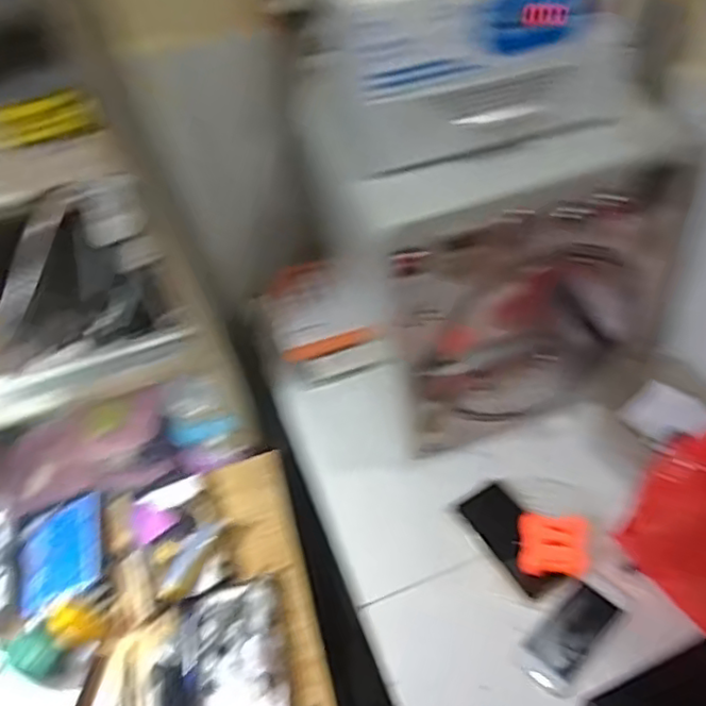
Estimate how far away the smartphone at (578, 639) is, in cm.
75.8
